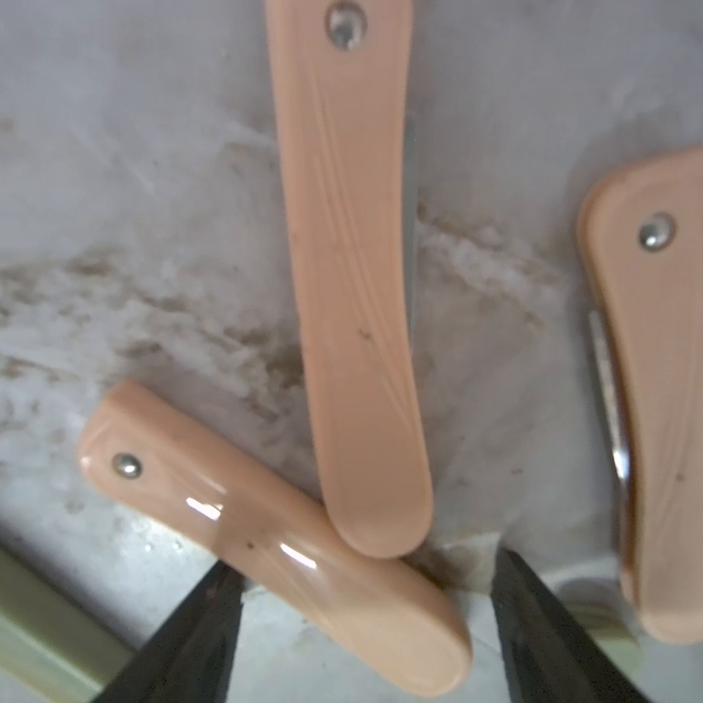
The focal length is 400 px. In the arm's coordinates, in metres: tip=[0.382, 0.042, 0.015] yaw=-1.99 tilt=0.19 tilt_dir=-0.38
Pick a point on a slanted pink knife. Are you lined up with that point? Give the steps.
Slanted pink knife: at (273, 542)
Where the gripper would land: (373, 575)
Gap right in the image ≈ -0.021 m
Gap up in the image ≈ 0.016 m
Image right, in the arm's axes = (cos(yaw), sin(yaw)) = (cos(-1.99), sin(-1.99)) = (-0.407, -0.913)
Image up, in the arm's axes = (-sin(yaw), cos(yaw)) = (0.913, -0.407)
Move = gap right × image right + gap up × image up = -0.021 × (-0.407, -0.913) + 0.016 × (0.913, -0.407) = (0.023, 0.013) m
Goal = tip + move = (0.382, 0.042) + (0.023, 0.013) = (0.405, 0.055) m
Distance to move = √(0.023² + 0.013²) = 0.026 m
Lined up (within 0.02 m)? 0.026 ≥ 0.02, so no
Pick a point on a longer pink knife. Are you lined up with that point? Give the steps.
Longer pink knife: at (351, 303)
Where the gripper would land: (373, 575)
Gap right in the image ≈ -0.005 m
Gap up in the image ≈ 0.062 m
Image right, in the arm's axes = (cos(yaw), sin(yaw)) = (cos(-1.99), sin(-1.99)) = (-0.407, -0.913)
Image up, in the arm's axes = (-sin(yaw), cos(yaw)) = (0.913, -0.407)
Move = gap right × image right + gap up × image up = -0.005 × (-0.407, -0.913) + 0.062 × (0.913, -0.407) = (0.059, -0.021) m
Goal = tip + move = (0.382, 0.042) + (0.059, -0.021) = (0.441, 0.021) m
Distance to move = √(0.059² + (-0.021)²) = 0.063 m
Lined up (within 0.02 m)? 0.063 ≥ 0.02, so no
